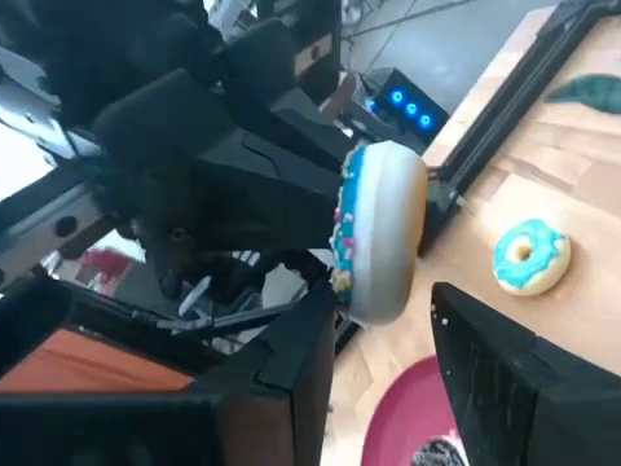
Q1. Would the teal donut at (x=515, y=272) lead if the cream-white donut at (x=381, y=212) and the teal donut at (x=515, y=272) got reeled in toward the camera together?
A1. no

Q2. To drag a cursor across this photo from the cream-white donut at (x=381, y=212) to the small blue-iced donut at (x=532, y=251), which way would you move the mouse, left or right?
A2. right

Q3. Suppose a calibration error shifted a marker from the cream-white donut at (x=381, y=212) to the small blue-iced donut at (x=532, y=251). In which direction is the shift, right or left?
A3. right

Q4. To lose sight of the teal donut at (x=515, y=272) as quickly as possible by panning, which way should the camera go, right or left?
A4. left

